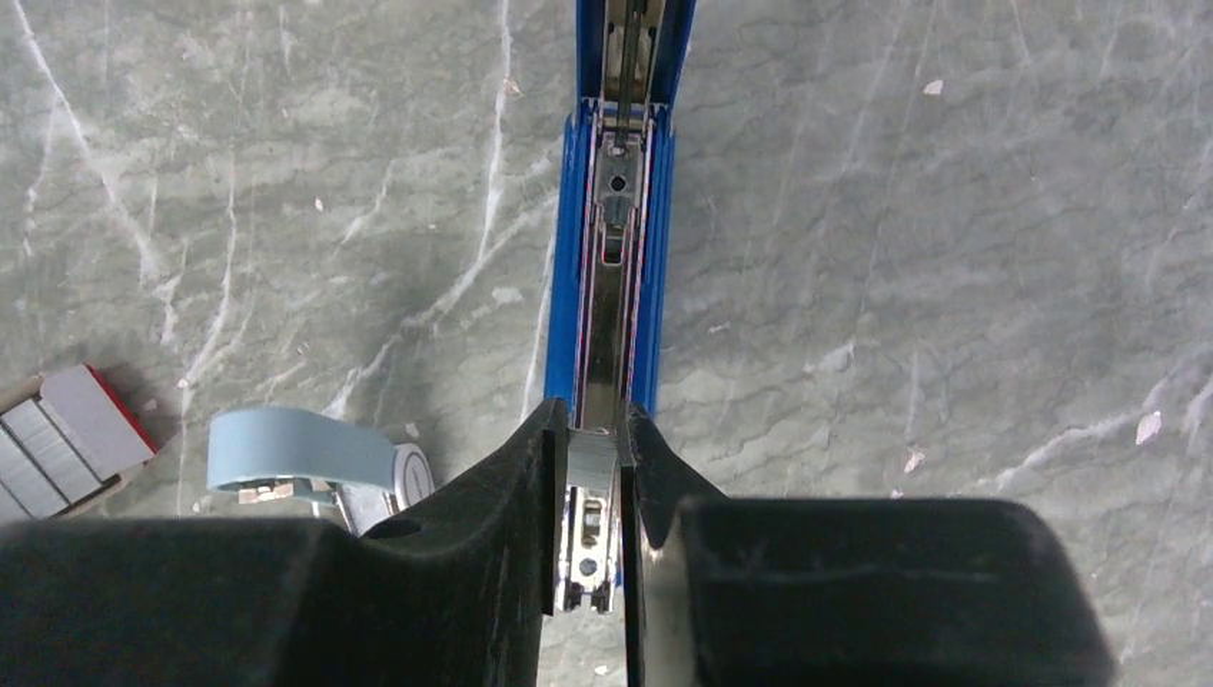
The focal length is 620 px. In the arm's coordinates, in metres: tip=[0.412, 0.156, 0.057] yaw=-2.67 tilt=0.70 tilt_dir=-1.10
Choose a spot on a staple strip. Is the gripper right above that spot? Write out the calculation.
Staple strip: pixel (591, 465)
Spot straight below the gripper: (597, 398)
Error right in the image ~ -0.001 m
Error up in the image ~ -0.017 m
Image right, in the arm's axes = (cos(yaw), sin(yaw)) = (cos(-2.67), sin(-2.67)) = (-0.891, -0.454)
Image up, in the arm's axes = (-sin(yaw), cos(yaw)) = (0.454, -0.891)
Move = error right * image right + error up * image up = -0.001 * (-0.891, -0.454) + (-0.017) * (0.454, -0.891) = (-0.007, 0.016) m
New position = tip + move = (0.412, 0.156) + (-0.007, 0.016) = (0.405, 0.172) m
Length of the move = sqrt((-0.007)**2 + 0.016**2) = 0.017 m
Lined up (within 0.02 m)? 0.017 < 0.02, so yes
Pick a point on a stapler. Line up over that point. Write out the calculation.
Stapler: pixel (617, 215)
Spot straight below the gripper: (597, 398)
Error right in the image ~ 0.006 m
Error up in the image ~ 0.049 m
Image right, in the arm's axes = (cos(yaw), sin(yaw)) = (cos(-2.67), sin(-2.67)) = (-0.891, -0.454)
Image up, in the arm's axes = (-sin(yaw), cos(yaw)) = (0.454, -0.891)
Move = error right * image right + error up * image up = 0.006 * (-0.891, -0.454) + 0.049 * (0.454, -0.891) = (0.017, -0.046) m
New position = tip + move = (0.412, 0.156) + (0.017, -0.046) = (0.429, 0.110) m
Length of the move = sqrt(0.017**2 + (-0.046)**2) = 0.049 m
Lined up to begin with (within 0.02 m)? 0.049 >= 0.02, so no
